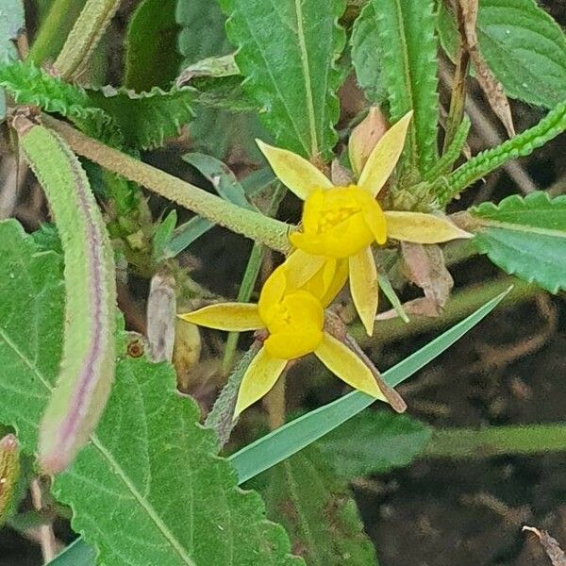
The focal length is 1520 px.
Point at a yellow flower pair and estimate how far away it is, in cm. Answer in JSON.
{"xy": [324, 268], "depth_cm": 8.3}
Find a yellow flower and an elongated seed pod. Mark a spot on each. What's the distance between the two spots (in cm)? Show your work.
Yellow flower: pixel (355, 214), depth ~ 8.0 cm
Elongated seed pod: pixel (81, 298), depth ~ 7.4 cm
Offset in the image plane ~ 1.4 cm
Depth offset = 8.0 - 7.4 = 0.6 cm
Total distance = sqrt(offset in the image plane**2 + depth offset**2) = sqrt(1.4**2 + 0.6**2) = 1.5 cm
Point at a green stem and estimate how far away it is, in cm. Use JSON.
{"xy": [178, 190], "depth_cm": 8.6}
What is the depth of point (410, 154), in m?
0.09
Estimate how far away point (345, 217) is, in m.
0.08
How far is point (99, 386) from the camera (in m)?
0.07
